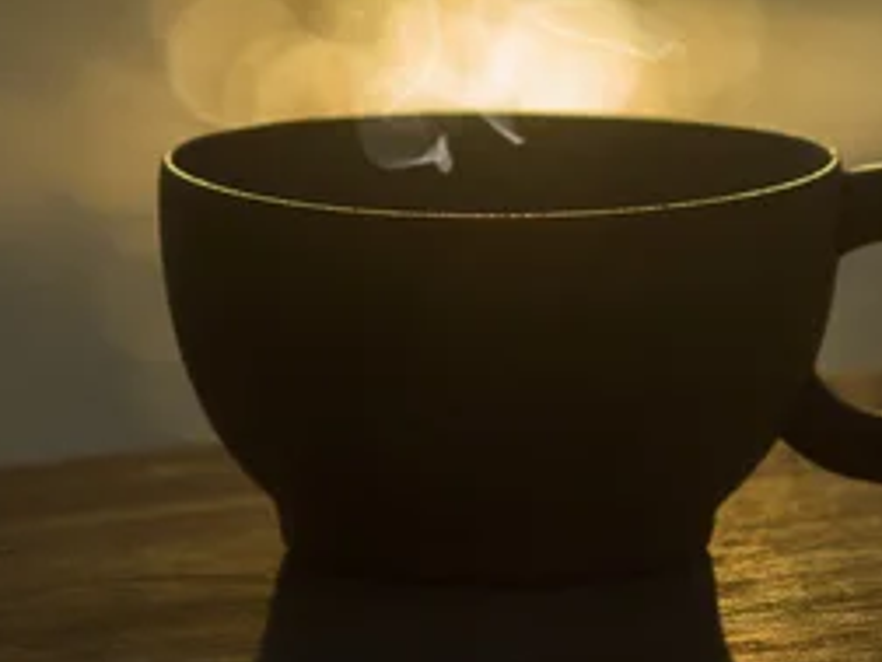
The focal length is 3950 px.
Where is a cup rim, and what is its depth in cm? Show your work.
Pixel: (491, 215)
Edges: (162, 166), (834, 166)
Size in the image = 834 - 162 = 672 px
Real size ~ 9.4 cm
Distance from the camera = focal length * real size / size in the image = 3950 * 9.4 / 672 = 55.3 cm
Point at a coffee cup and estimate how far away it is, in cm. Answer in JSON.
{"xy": [561, 334], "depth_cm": 52.4}
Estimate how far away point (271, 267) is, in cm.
53.1
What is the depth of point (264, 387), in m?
0.537
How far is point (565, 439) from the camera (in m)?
0.530
